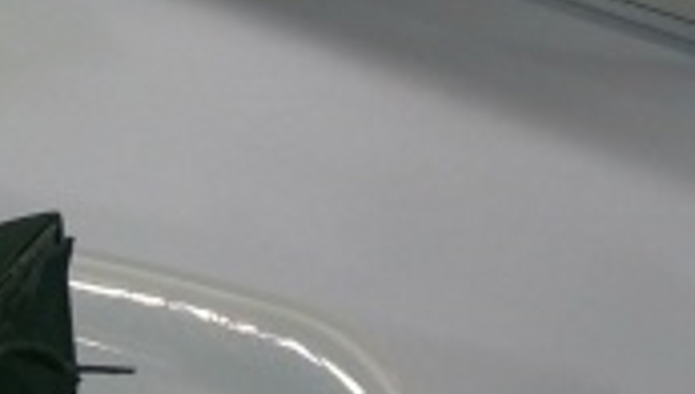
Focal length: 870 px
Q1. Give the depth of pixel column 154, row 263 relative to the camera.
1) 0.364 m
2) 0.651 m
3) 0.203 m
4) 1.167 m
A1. 3

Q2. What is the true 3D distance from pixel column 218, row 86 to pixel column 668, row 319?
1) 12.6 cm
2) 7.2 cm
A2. 1

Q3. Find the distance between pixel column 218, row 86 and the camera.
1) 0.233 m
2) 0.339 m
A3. 1

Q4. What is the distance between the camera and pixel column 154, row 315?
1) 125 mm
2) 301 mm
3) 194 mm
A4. 3

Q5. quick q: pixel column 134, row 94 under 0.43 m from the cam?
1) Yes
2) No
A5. 1

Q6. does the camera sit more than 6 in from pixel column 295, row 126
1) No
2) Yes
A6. 2

